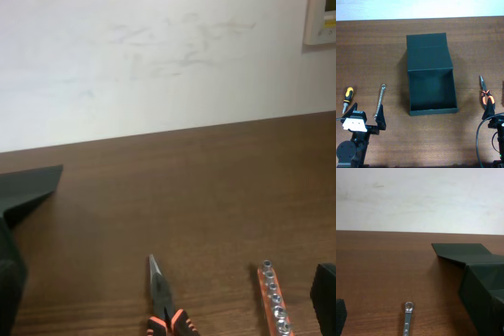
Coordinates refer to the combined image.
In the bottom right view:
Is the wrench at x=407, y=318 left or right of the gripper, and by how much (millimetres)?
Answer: Left by 19 millimetres.
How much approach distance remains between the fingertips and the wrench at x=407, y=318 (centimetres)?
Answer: 12.0 centimetres.
